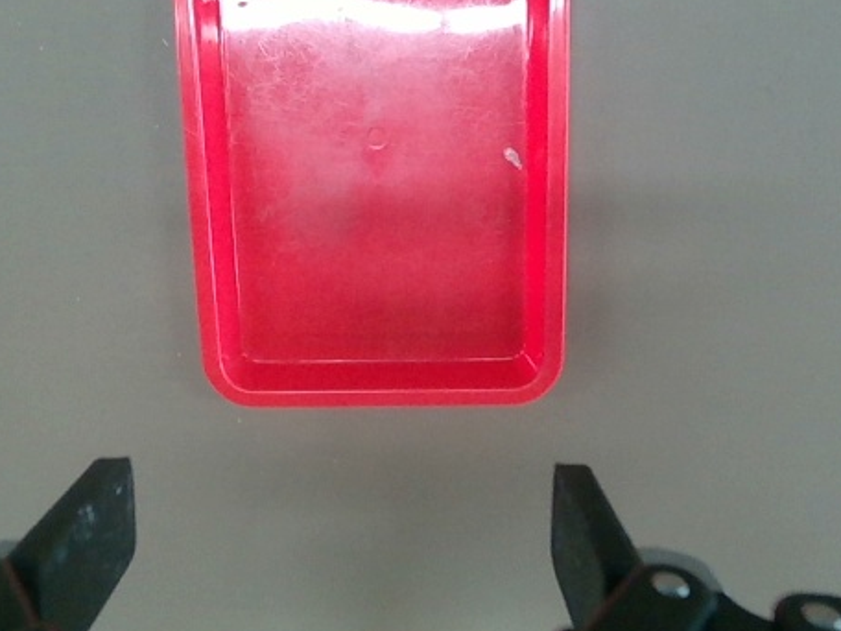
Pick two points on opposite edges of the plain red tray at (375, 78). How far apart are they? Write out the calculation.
Physical span ≈ 26.1 cm
Edges: (189, 169), (565, 165)
Span in the image = √((565 - 189)² + (169 - 165)²) = 376 px
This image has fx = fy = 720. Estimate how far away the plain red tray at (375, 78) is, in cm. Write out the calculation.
Distance from the camera = focal length × physical span / span in the image = 720 × 26.1 / 376 = 50.0 cm
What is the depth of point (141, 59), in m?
0.52
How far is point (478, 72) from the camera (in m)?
0.51
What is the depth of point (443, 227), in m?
0.53
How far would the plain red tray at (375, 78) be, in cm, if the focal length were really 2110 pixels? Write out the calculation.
Distance from the camera = focal length × physical span / span in the image = 2110 × 26.1 / 376 = 146.5 cm
